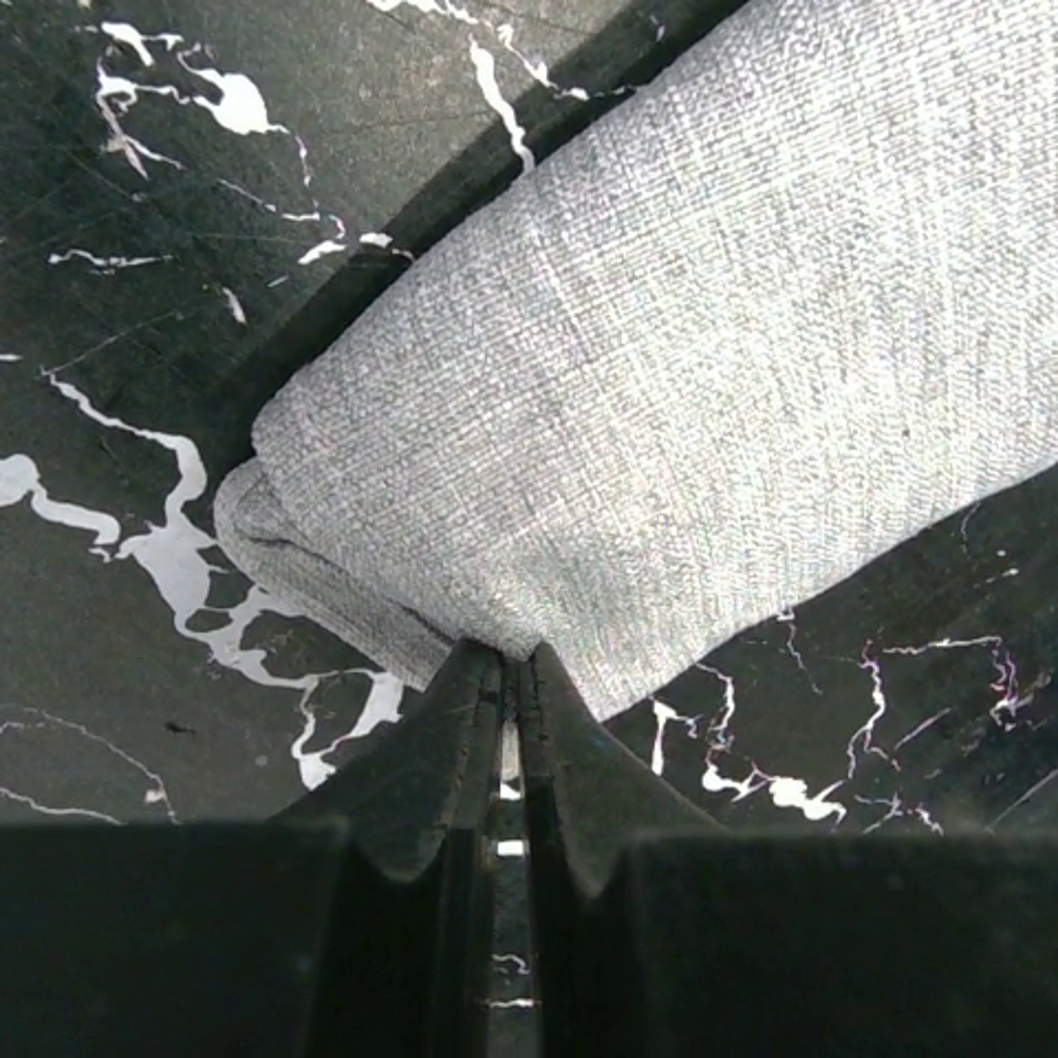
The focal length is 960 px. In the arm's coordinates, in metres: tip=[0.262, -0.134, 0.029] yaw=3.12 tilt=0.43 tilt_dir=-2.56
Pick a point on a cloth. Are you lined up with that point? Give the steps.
Cloth: pixel (940, 214)
Going straight down, the gripper lands at: (476, 593)
Offset right in the picture ~ 0.051 m
Offset up in the picture ~ 0.067 m
Picture right, in the arm's axes = (cos(yaw), sin(yaw)) = (cos(3.12), sin(3.12)) = (-1.000, 0.022)
Picture up, in the arm's axes = (-sin(yaw), cos(yaw)) = (-0.022, -1.000)
Move = offset right * picture right + offset up * picture up = 0.051 * (-1.000, 0.022) + 0.067 * (-0.022, -1.000) = (-0.052, -0.066) m
New position = tip + move = (0.262, -0.134) + (-0.052, -0.066) = (0.210, -0.200) m
Distance to move = sqrt((-0.052)**2 + (-0.066)**2) = 0.084 m
Lined up (within 0.02 m)? 0.084 >= 0.02, so no
